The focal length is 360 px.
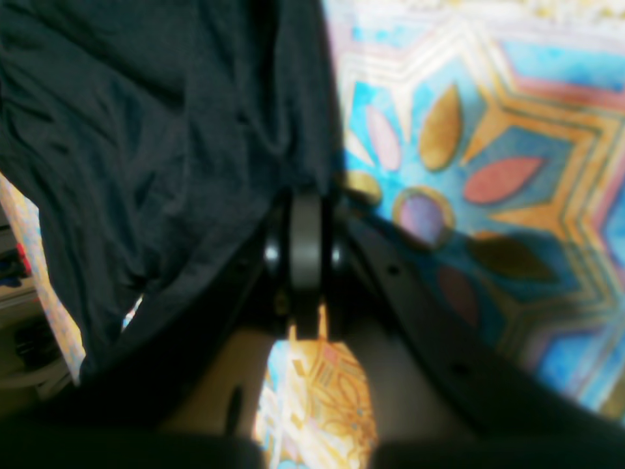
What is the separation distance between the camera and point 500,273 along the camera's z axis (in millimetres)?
89

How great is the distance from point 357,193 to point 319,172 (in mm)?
13

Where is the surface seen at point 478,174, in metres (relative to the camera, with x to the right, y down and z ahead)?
(0.041, -0.015, 0.087)

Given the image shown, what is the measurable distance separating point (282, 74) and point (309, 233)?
0.05 metres

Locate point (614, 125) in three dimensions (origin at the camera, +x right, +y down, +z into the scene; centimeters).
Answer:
(5.8, -2.1, 6.8)

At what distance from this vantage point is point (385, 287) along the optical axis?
0.07 meters

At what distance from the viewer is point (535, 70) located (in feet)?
0.24

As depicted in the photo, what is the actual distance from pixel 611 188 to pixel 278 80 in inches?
3.50

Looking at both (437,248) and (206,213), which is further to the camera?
(206,213)

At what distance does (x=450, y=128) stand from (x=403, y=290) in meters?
0.04

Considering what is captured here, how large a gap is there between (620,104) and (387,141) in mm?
51

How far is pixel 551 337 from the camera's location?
3.35 inches

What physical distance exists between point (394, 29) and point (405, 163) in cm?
3.5

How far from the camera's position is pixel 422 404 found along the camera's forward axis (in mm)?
63

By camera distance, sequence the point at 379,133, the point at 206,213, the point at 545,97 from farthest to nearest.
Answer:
the point at 206,213 → the point at 379,133 → the point at 545,97

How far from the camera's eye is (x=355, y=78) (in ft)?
0.34

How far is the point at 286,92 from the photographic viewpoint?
0.360ft

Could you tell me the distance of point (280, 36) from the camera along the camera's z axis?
0.347 feet

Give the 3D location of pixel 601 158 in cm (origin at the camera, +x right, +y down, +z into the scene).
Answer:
(5.8, -1.5, 7.1)

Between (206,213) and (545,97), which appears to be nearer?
(545,97)

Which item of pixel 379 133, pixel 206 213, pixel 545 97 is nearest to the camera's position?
pixel 545 97

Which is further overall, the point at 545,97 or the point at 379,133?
the point at 379,133

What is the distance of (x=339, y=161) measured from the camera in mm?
110
